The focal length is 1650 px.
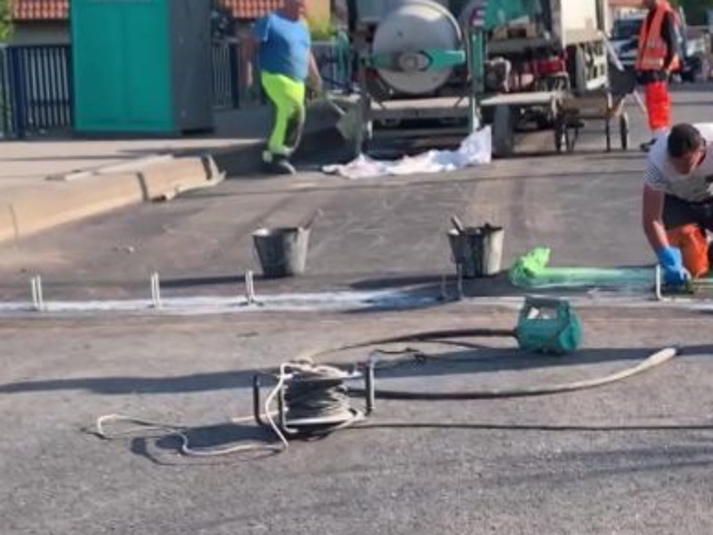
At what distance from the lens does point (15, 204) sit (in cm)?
1283

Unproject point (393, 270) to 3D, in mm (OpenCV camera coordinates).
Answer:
(222, 16, 10018)

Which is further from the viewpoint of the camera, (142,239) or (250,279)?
(142,239)

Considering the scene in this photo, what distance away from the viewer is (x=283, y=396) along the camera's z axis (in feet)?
19.8

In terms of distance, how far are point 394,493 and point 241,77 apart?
23.1 metres

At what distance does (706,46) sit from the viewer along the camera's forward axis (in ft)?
155

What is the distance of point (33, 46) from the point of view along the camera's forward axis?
21.4 meters

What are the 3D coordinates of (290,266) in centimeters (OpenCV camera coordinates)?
(-38, -1, 985)

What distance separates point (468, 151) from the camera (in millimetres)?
17025

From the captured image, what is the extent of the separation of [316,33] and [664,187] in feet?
107

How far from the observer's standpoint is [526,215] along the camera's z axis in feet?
41.0

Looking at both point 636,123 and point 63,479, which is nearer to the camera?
point 63,479

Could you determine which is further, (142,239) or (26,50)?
(26,50)

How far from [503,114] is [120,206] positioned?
4.76 metres

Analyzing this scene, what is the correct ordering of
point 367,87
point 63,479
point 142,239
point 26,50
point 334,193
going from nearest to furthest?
point 63,479 < point 142,239 < point 334,193 < point 367,87 < point 26,50

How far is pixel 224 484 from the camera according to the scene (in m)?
5.54

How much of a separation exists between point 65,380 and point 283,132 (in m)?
9.99

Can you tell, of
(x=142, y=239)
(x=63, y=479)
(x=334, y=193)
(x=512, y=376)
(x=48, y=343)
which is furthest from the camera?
(x=334, y=193)

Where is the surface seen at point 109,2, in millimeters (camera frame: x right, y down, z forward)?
(-2966, -3214, 20636)

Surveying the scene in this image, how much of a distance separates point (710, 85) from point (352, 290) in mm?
32280

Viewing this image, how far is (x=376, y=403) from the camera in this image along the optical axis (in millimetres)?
6504

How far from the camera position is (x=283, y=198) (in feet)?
47.9

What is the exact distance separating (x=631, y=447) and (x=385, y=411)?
110cm
